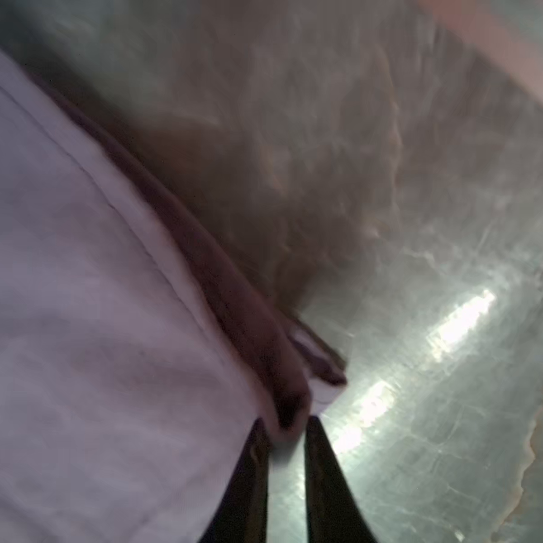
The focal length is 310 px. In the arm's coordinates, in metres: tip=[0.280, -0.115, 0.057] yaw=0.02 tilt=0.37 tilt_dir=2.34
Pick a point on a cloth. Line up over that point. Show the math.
Cloth: at (74, 359)
Spot straight below the gripper: (304, 365)
Gap right in the picture ~ -0.099 m
Gap up in the picture ~ 0.003 m
Picture right, in the arm's axes = (cos(yaw), sin(yaw)) = (cos(0.02), sin(0.02)) = (1.000, 0.020)
Picture up, in the arm's axes = (-sin(yaw), cos(yaw)) = (-0.020, 1.000)
Move = gap right * picture right + gap up * picture up = -0.099 * (1.000, 0.020) + 0.003 * (-0.020, 1.000) = (-0.099, 0.001) m
Goal = tip + move = (0.280, -0.115) + (-0.099, 0.001) = (0.181, -0.114) m
Length of the move = sqrt((-0.099)**2 + 0.001**2) = 0.099 m
Lined up already (within 0.02 m)? 0.099 >= 0.02, so no
